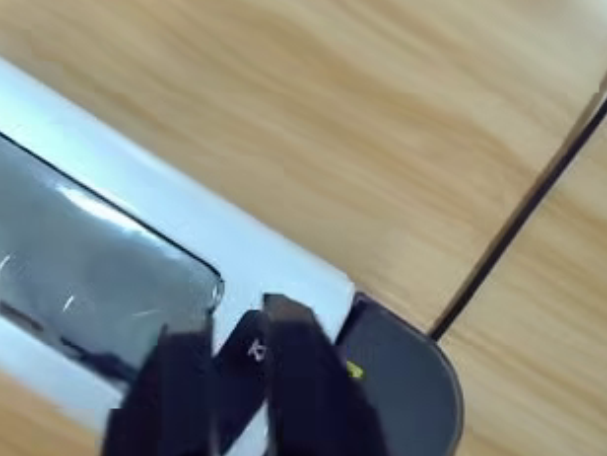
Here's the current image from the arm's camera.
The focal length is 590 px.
> Could you estimate how far point [332, 229] is from the camera? No need to be exact.
It's 17 in away.
> Could you estimate how far point [456, 257] is from the camera? No need to be exact.
It's 17 in away.
> Could you estimate how far point [241, 304] is from the camera? No need to be exact.
It's 7 in away.
> Could you estimate how far point [483, 105] is from the camera? No need to be exact.
It's 17 in away.
> Could you estimate how far point [548, 95] is from the camera? No need to be exact.
It's 18 in away.
> Could you estimate how far point [401, 121] is from the camera? No need to be exact.
It's 17 in away.
> Please compute the straight-line distance between point [34, 95] and point [548, 95]. No need to be exact.
That's roughly 14 in.
> How long would a straight line from point [332, 229] to point [241, 304] be? No need to be exact.
Around 9 in.
